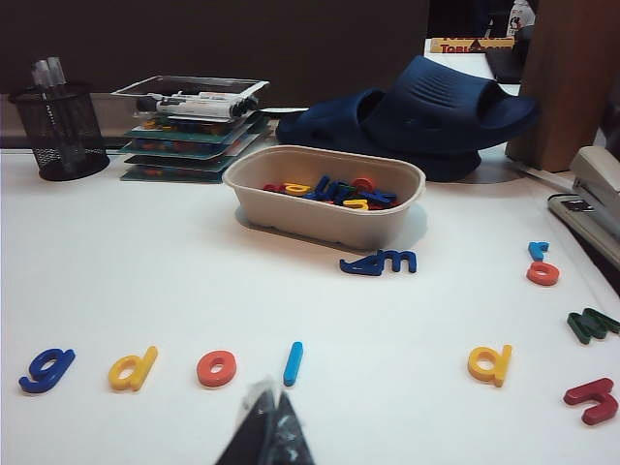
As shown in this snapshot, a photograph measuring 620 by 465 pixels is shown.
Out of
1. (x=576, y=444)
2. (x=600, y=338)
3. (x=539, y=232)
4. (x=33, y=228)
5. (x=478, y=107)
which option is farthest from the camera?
(x=478, y=107)

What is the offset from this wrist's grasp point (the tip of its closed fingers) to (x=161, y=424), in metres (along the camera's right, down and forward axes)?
(-0.079, 0.073, 0.156)

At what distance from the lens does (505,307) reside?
324mm

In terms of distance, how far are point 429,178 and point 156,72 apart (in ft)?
1.502

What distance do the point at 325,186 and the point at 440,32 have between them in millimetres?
2651

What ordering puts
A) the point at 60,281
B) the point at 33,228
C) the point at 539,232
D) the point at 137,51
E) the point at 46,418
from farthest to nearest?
the point at 137,51, the point at 33,228, the point at 539,232, the point at 60,281, the point at 46,418

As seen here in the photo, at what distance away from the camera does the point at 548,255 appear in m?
0.377

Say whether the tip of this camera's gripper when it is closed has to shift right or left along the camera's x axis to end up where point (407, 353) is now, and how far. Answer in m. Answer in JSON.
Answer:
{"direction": "right", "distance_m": 0.069}

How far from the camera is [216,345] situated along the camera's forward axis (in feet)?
0.991

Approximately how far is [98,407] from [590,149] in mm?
435

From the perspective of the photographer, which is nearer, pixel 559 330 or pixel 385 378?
pixel 385 378

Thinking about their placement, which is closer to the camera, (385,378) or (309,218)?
(385,378)

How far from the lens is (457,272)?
36.2 centimetres

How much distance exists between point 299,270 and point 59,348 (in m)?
0.182

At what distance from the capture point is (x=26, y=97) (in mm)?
530

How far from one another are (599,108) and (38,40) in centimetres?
77.7

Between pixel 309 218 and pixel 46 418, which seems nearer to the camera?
pixel 46 418

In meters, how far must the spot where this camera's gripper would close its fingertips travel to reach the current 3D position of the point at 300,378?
0.189

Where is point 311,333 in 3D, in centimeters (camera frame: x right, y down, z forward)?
(-0.3, 7.2, 30.8)

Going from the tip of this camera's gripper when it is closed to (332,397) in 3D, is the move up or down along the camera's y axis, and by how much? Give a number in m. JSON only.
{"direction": "down", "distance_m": 0.062}

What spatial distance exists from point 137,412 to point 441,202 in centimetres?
34.1

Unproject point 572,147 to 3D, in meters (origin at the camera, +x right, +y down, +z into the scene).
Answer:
(0.289, -0.094, 0.499)

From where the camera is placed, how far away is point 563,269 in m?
0.359

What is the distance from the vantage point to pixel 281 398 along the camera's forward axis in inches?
10.39

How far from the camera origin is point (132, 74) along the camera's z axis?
0.692m

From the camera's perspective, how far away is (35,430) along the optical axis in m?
0.251

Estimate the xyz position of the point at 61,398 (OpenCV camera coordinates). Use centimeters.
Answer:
(-15.5, 10.2, 26.9)
